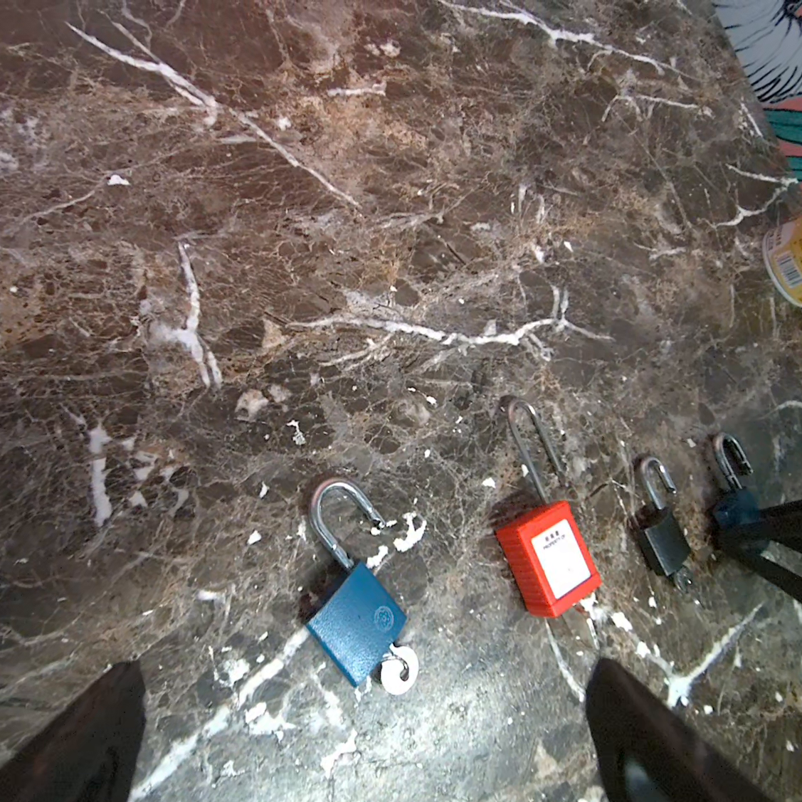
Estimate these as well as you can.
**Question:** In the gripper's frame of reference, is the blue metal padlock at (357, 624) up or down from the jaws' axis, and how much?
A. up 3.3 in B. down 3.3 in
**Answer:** B

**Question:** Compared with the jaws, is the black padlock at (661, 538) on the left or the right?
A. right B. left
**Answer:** A

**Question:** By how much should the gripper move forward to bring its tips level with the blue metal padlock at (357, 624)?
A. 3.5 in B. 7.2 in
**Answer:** A

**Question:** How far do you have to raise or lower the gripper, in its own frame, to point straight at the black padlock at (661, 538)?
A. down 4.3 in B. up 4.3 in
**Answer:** A

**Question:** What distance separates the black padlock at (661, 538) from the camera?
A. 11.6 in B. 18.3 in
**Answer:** A

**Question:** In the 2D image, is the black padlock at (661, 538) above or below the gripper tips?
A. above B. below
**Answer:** A

